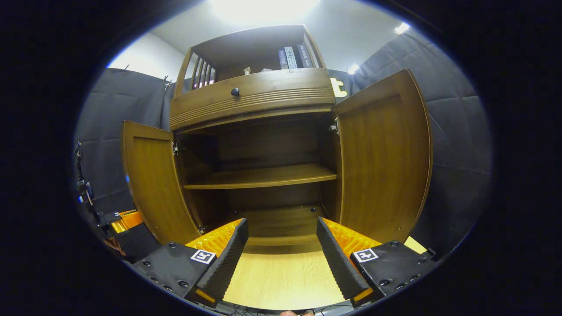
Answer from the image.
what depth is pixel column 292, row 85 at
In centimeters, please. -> 34.3cm
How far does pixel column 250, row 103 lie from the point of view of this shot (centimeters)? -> 35.2cm
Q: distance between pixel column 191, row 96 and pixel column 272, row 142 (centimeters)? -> 43.6cm
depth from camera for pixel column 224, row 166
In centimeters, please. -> 69.3cm
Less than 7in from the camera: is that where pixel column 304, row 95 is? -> no
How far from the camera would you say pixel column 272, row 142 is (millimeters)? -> 674mm
